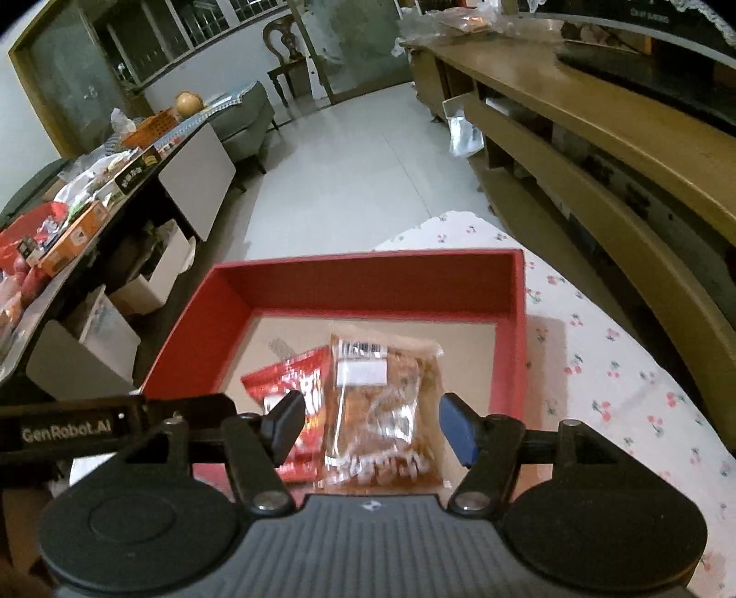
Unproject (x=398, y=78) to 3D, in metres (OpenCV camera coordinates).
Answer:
(0.200, -1.730, 2.004)

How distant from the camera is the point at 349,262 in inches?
10.36

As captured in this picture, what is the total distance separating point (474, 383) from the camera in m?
0.237

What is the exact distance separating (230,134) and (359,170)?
0.641 metres

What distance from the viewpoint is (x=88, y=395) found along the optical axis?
0.419 meters

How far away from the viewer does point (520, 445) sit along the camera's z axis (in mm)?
80

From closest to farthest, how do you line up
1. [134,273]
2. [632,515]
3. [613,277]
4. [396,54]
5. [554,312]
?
1. [632,515]
2. [554,312]
3. [613,277]
4. [134,273]
5. [396,54]

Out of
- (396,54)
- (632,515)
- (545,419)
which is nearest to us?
(632,515)

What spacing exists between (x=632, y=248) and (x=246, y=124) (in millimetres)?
1516

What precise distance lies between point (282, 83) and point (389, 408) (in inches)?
136.45

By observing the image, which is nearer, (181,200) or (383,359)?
(383,359)

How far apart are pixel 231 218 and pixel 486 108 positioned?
1.083 m

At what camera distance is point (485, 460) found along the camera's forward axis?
0.070 meters

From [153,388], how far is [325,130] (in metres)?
1.769

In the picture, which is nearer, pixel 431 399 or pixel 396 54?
pixel 431 399

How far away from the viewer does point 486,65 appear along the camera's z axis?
415mm

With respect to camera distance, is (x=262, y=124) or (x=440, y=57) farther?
(x=262, y=124)

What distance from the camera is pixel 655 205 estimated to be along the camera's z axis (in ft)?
0.751

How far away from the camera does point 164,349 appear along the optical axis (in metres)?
0.264

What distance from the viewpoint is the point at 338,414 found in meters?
0.223

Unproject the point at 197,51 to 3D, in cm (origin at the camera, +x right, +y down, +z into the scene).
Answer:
(-179.5, -278.6, 238.4)

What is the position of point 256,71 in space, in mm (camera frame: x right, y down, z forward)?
(-1141, -2500, 2645)

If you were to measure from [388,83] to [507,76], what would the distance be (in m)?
2.163
